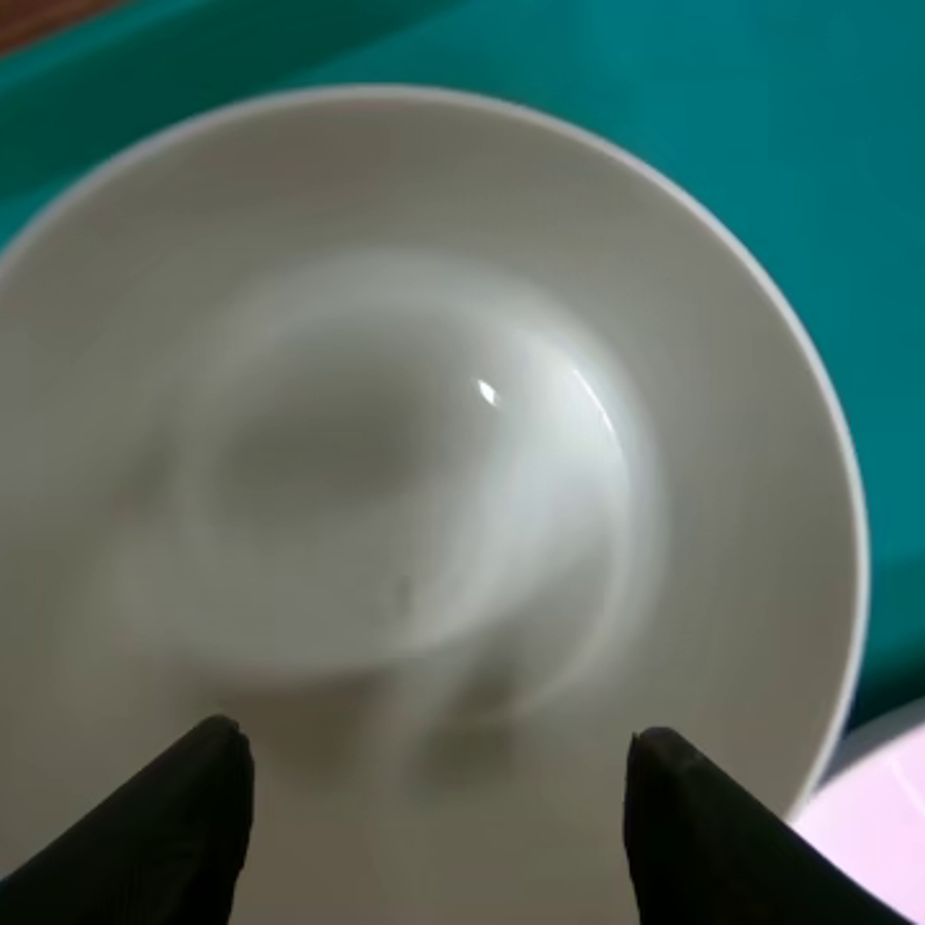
The forward offset of the white bowl at pixel 373,476 from the gripper's fingertips along the tool axis is 5.9 centimetres.
The gripper's vertical error to the teal tray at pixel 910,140, expressed in its own frame, is 5.9 centimetres up.
Relative to the gripper, the teal tray is on the right.
In the pointing direction, the distance still to close between the jaws and the teal tray is 8.4 centimetres.
